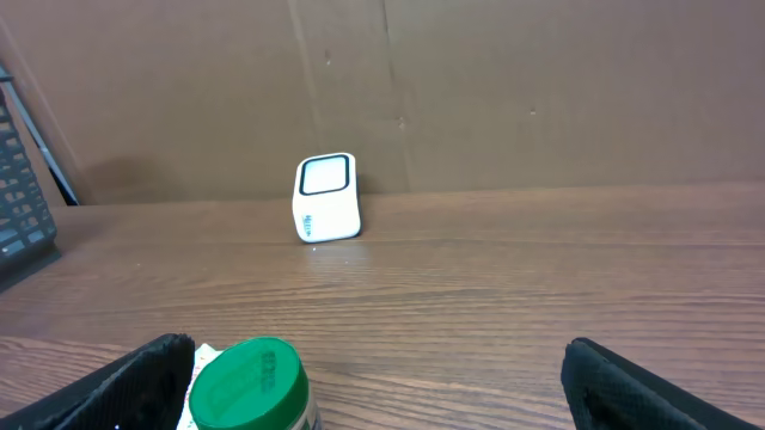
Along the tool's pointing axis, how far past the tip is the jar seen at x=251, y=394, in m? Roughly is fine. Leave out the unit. 0.08
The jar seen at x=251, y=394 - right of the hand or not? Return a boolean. false
